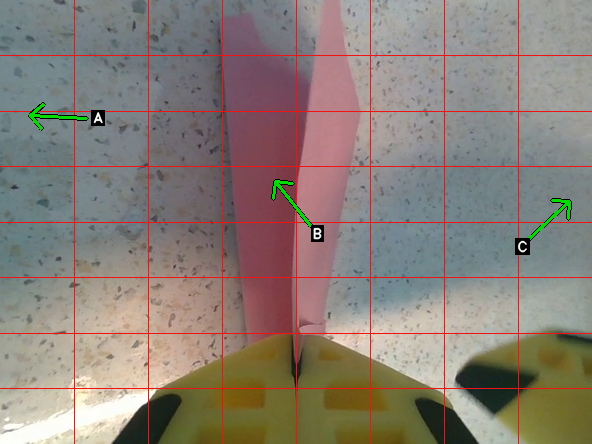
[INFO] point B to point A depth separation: 46 millimeters
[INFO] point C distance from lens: 352 millimeters
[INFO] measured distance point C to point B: 336 millimeters
